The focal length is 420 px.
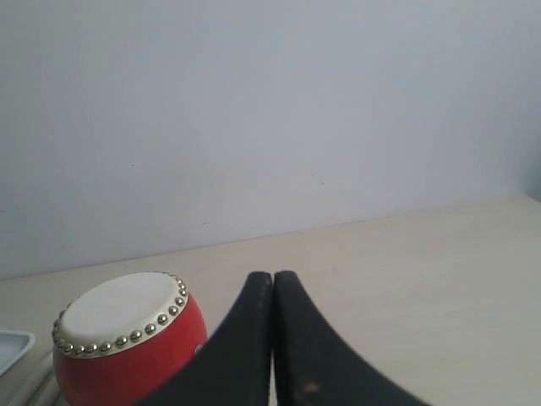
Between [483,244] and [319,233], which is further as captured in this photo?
[319,233]

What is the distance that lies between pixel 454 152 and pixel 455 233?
0.432 ft

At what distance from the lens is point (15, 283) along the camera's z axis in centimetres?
70.5

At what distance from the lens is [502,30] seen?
58.8 centimetres

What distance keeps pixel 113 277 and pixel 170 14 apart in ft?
1.330

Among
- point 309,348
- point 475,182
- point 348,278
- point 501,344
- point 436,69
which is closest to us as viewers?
point 309,348

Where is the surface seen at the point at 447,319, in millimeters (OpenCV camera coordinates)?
(188, 139, 444)

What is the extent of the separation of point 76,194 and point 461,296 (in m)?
0.569

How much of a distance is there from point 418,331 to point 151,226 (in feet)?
1.449

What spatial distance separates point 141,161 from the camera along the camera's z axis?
2.125 feet

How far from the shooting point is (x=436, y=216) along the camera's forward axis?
2.214ft

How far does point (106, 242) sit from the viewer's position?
2.296 feet

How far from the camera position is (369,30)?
0.584m

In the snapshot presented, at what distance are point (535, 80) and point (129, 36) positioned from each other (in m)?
0.586

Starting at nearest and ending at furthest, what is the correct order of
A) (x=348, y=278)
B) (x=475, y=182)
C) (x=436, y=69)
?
(x=348, y=278)
(x=436, y=69)
(x=475, y=182)

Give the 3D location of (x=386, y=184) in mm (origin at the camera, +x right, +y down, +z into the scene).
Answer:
(190, -4, 674)

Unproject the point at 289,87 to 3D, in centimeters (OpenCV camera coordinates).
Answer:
(3.0, -14.6, 61.1)

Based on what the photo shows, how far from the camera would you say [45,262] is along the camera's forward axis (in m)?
0.712

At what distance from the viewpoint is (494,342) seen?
40.2 cm

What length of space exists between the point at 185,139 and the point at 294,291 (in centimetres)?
56.0

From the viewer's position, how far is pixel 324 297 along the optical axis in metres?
0.515

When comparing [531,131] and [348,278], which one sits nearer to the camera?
[348,278]
